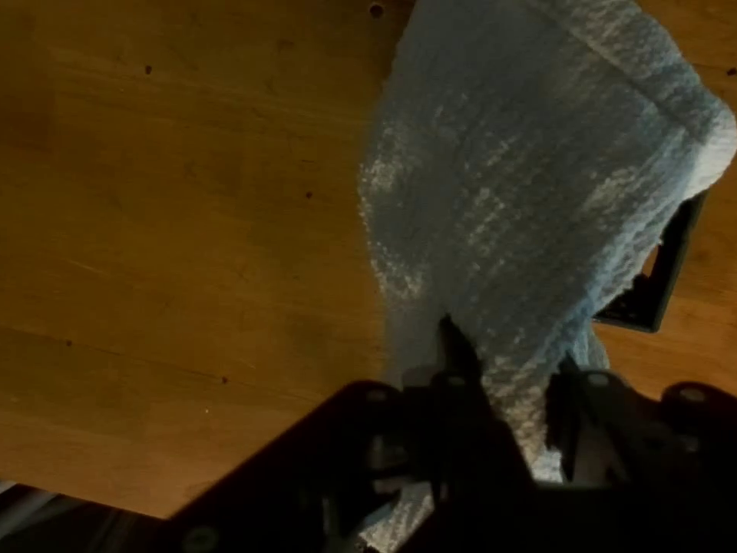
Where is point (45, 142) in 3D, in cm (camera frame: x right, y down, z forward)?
(-24.5, -10.2, 44.1)

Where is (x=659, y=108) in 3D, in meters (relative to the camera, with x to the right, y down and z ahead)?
(0.071, -0.041, 0.134)

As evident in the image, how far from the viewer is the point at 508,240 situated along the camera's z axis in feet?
0.472

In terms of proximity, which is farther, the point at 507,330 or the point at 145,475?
the point at 145,475

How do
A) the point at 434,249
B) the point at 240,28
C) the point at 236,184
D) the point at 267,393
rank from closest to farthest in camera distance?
the point at 434,249 → the point at 240,28 → the point at 236,184 → the point at 267,393

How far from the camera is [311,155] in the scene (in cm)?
41.4

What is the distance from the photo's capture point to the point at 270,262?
44.0 cm

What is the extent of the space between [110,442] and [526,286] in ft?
1.551

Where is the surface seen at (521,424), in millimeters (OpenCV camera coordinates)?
(39, 38, 141)

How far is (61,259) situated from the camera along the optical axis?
465 millimetres

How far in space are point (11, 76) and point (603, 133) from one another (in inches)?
17.76

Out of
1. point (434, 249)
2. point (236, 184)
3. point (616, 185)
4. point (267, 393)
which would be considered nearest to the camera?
point (616, 185)

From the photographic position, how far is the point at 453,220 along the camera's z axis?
0.154m

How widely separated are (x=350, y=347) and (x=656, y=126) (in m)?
0.339

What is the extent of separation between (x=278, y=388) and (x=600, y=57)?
382 millimetres

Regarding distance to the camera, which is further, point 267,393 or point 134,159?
point 267,393

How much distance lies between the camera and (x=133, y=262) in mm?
456

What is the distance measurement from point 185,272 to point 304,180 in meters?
0.123

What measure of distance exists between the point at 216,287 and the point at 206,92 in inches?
5.79

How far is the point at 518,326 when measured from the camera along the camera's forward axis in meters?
0.140

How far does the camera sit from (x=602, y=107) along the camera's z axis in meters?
0.138

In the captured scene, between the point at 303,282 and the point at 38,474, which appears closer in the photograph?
the point at 303,282

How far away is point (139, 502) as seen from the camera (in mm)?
517
